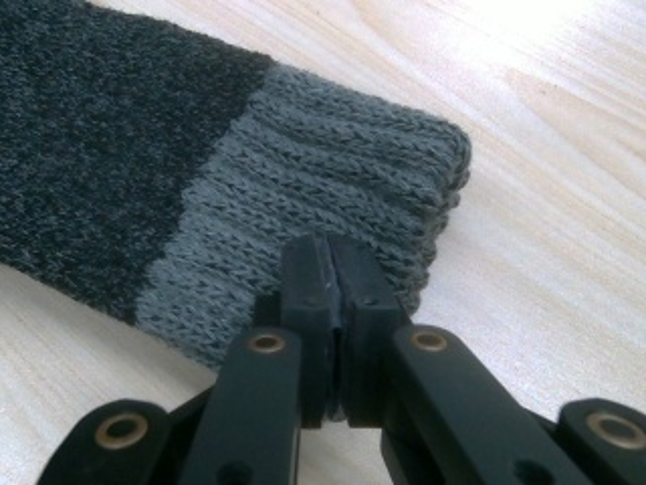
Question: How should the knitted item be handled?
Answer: Grip it gently by a fold and lift slowly so the knit doesn't snag or stretch.

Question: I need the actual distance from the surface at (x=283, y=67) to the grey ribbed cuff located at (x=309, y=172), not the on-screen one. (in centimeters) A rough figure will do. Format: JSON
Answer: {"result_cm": 4}

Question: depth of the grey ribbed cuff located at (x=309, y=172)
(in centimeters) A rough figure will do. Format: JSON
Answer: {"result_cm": 10}

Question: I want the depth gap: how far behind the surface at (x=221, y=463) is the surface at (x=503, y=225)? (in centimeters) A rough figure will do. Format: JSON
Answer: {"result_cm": 10}

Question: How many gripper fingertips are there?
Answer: There are two gripper fingertips.

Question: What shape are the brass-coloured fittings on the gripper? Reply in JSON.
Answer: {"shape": "round"}

